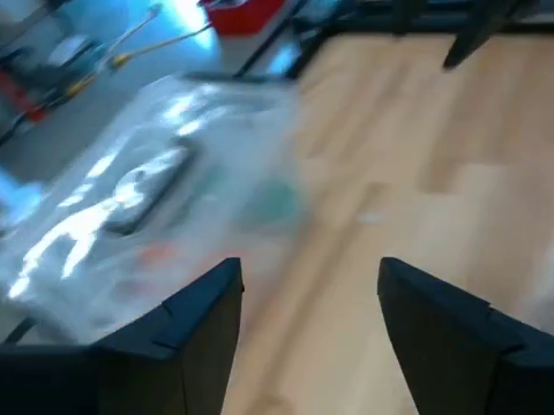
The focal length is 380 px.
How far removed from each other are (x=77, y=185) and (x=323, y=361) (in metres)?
0.27

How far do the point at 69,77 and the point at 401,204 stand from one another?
10.387ft

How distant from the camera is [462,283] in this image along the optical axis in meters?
0.34

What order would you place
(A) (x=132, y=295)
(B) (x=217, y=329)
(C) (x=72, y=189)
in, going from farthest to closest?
(C) (x=72, y=189), (A) (x=132, y=295), (B) (x=217, y=329)

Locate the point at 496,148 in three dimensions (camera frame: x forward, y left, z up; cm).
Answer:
(41.4, -24.1, 6.5)

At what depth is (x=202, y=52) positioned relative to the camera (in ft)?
8.29

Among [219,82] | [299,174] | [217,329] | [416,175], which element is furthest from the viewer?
[299,174]

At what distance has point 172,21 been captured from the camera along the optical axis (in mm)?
3060

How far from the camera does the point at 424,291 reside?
79 mm

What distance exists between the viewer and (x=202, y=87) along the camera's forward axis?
37.2 centimetres

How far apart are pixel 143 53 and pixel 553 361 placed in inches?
126.01

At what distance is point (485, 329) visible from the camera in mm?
63

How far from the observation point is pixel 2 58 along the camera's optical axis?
280.1 cm

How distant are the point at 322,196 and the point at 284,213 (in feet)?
0.20

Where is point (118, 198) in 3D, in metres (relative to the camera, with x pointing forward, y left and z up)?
(0.313, 0.135, 0.007)

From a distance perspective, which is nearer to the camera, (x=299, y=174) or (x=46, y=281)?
(x=46, y=281)

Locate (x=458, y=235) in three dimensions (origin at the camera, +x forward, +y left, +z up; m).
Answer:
(0.363, -0.175, -0.027)

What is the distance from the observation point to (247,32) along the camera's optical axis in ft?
7.97

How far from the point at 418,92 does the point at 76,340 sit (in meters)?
0.48

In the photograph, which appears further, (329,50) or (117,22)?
(117,22)

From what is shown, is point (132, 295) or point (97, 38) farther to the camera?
point (97, 38)

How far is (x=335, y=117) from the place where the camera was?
52.5 cm

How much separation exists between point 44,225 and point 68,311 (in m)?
0.10
